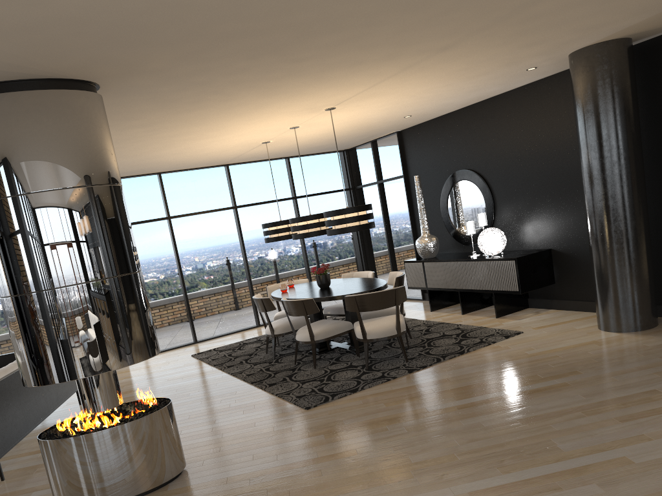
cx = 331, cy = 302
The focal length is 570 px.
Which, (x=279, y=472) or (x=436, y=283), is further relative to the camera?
(x=436, y=283)

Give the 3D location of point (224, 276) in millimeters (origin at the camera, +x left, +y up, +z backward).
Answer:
(1759, 426, -9382)

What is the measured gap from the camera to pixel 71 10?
2580 mm

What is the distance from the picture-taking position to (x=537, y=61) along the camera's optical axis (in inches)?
217

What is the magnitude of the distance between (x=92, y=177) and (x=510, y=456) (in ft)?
10.3

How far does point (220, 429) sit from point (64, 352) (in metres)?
1.70

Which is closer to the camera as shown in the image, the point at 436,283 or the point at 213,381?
the point at 213,381

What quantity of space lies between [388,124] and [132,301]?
5.40 meters

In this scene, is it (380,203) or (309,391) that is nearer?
(309,391)

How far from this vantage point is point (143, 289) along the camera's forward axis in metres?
3.92

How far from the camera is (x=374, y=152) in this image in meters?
9.60

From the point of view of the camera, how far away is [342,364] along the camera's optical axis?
6232 mm

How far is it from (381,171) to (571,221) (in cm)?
379

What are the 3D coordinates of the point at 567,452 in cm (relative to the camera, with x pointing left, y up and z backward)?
(-141, -90, -342)

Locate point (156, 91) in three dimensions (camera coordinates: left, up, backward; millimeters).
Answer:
(1278, 1546, -4172)

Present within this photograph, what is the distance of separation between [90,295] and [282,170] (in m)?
6.57

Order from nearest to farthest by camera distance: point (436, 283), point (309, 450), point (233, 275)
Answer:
point (309, 450), point (436, 283), point (233, 275)

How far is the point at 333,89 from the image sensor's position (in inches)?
203

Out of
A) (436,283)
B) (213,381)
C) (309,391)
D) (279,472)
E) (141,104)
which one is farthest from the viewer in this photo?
(436,283)

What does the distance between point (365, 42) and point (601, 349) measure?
341 centimetres

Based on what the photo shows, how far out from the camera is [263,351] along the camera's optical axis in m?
7.61

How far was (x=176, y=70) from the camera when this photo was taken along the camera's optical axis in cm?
375

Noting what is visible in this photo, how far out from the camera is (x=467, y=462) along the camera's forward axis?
351 cm
